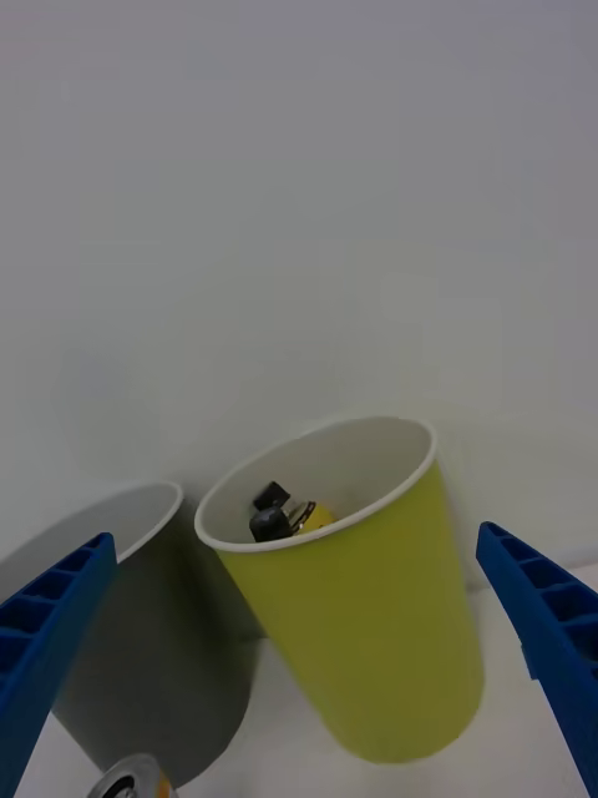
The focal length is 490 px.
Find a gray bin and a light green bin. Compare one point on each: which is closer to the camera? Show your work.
Gray bin: pixel (118, 648), depth: about 38.4 cm
Light green bin: pixel (355, 599), depth: about 32.5 cm
Comparison: 32.5 < 38.4
Closer: light green bin
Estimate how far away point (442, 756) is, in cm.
37.6
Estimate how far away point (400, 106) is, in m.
0.396
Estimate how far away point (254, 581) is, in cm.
33.1
